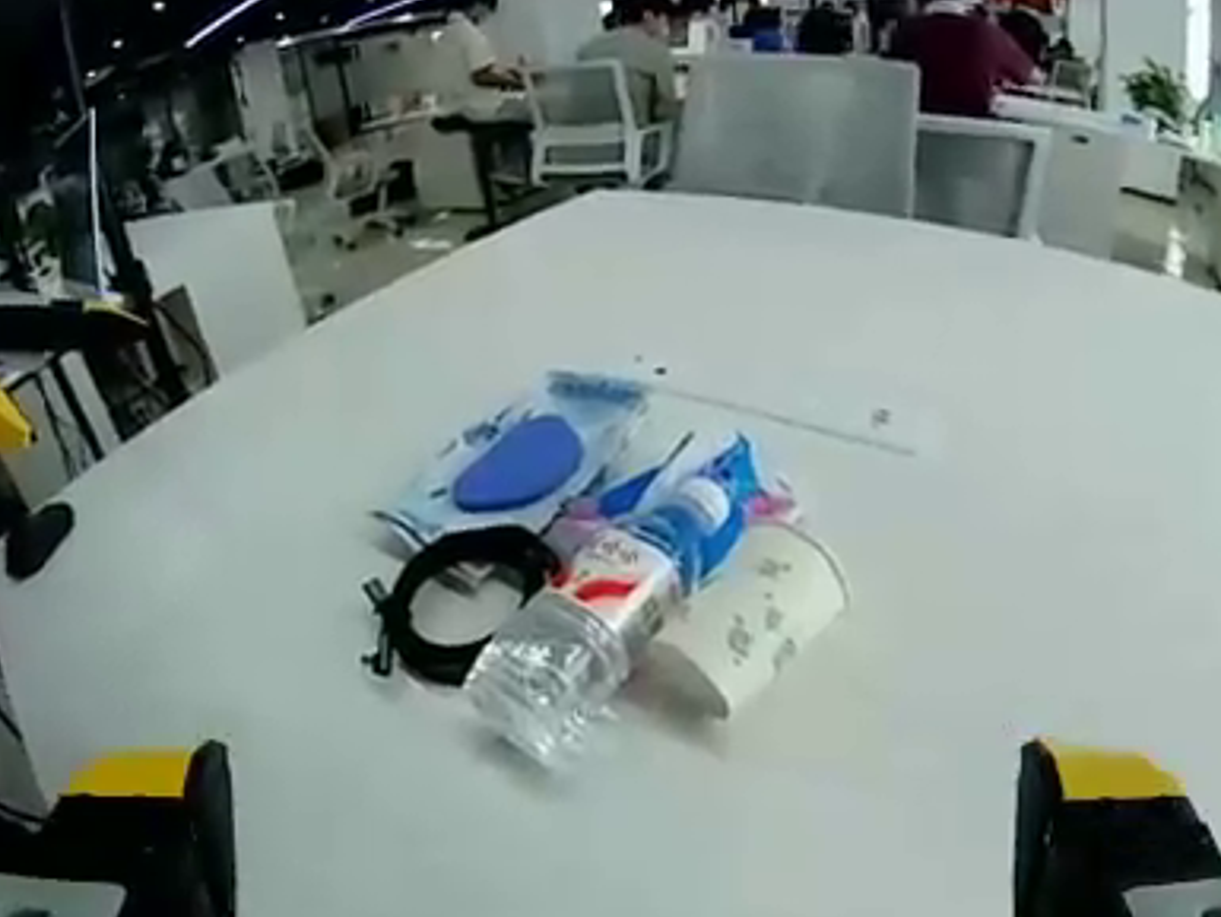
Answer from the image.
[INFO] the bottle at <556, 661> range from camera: 30.4 cm
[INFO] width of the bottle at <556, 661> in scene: 5.1 cm
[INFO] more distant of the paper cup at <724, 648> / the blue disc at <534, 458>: the blue disc
